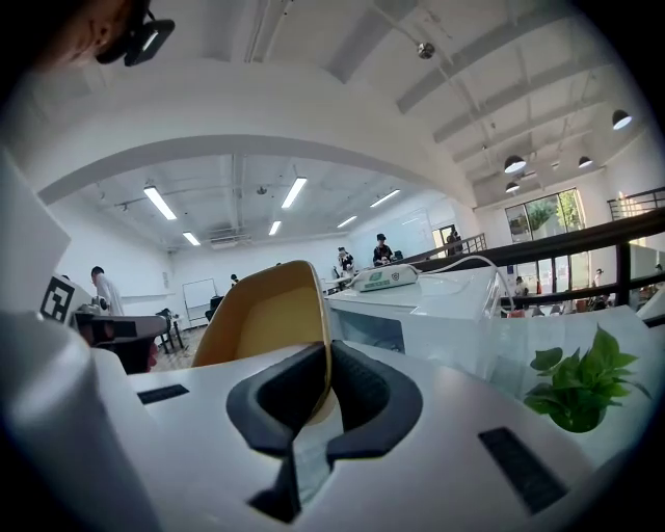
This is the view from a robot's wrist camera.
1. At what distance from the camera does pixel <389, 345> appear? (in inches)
19.5 in
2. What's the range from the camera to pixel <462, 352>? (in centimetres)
15.1 cm
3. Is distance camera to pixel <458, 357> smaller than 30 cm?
Yes
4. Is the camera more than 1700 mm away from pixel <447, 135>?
Yes
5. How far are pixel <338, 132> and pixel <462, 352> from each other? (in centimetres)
184.3 cm
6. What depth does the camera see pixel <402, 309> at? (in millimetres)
263 mm
